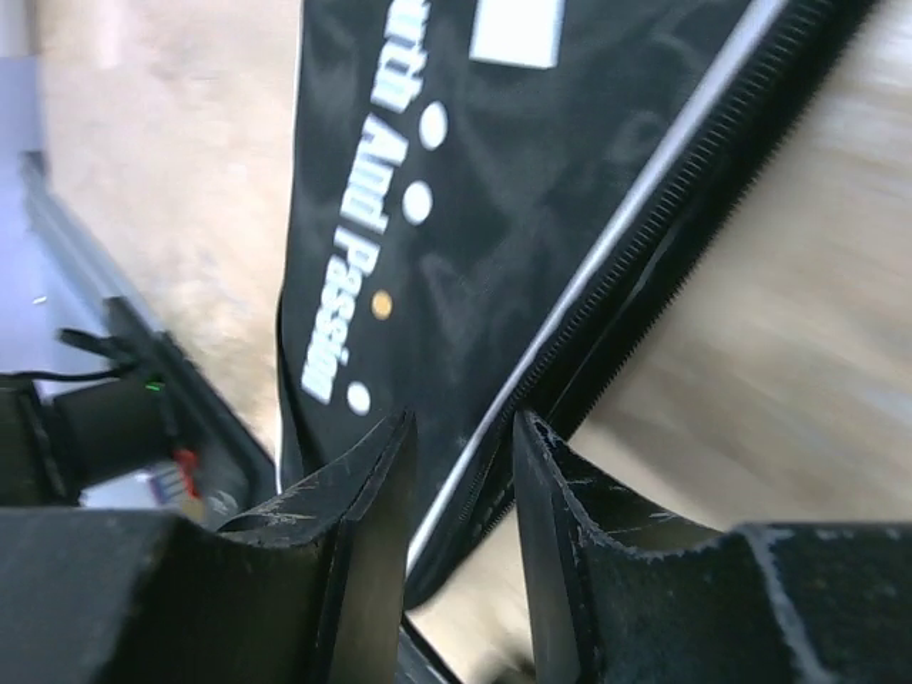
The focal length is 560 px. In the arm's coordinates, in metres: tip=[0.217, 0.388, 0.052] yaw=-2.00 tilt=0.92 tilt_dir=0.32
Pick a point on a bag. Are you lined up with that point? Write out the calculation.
Bag: at (520, 171)
Spot straight below the gripper: (502, 401)
Offset right in the image: about 0.003 m
Offset up in the image: about 0.063 m
Image right, in the arm's axes = (cos(yaw), sin(yaw)) = (cos(-2.00), sin(-2.00)) = (-0.416, -0.909)
Image up, in the arm's axes = (-sin(yaw), cos(yaw)) = (0.909, -0.416)
Move = offset right * image right + offset up * image up = 0.003 * (-0.416, -0.909) + 0.063 * (0.909, -0.416) = (0.056, -0.029) m
Goal = tip + move = (0.217, 0.388) + (0.056, -0.029) = (0.273, 0.359) m
Length of the move = sqrt(0.056^2 + (-0.029)^2) = 0.063 m
Lined up (within 0.02 m)? 0.063 >= 0.02, so no
